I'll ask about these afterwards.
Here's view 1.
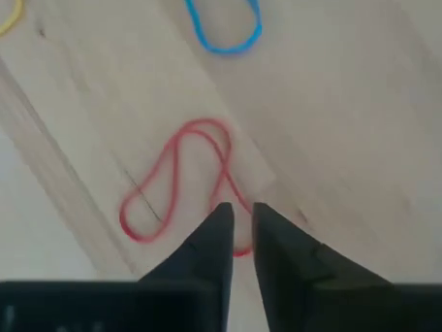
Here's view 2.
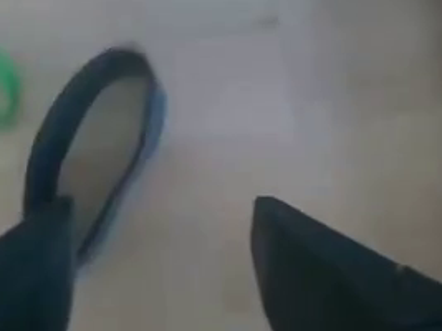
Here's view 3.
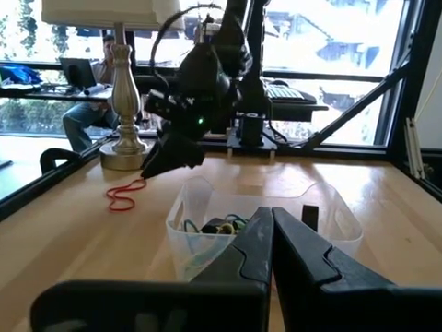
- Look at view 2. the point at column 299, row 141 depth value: 0.15 meters
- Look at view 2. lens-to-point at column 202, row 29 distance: 0.15 meters
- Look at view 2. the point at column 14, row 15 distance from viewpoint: 0.14 meters
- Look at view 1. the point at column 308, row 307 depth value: 0.06 meters
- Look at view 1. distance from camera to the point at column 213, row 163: 0.17 meters
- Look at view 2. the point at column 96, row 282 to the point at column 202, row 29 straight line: 0.07 meters
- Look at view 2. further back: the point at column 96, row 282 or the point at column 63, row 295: the point at column 96, row 282
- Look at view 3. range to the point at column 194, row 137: 0.49 meters
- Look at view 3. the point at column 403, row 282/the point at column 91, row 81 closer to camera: the point at column 403, row 282
